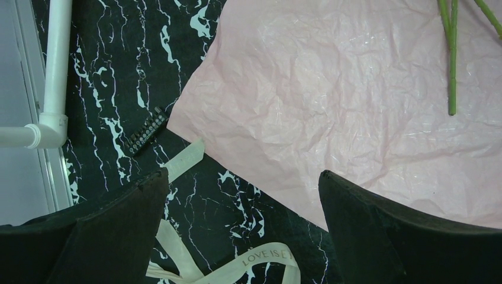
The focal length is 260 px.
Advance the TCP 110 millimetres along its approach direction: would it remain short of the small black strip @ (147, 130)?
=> Yes.
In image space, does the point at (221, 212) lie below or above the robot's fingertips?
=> The point at (221, 212) appears below the robot's fingertips in the photo.
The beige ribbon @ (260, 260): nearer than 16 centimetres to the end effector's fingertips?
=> No.
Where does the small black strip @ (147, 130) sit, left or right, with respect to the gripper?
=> My answer: left.
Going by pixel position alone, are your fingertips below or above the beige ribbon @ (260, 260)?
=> The fingertips appear above the beige ribbon @ (260, 260) in the picture.
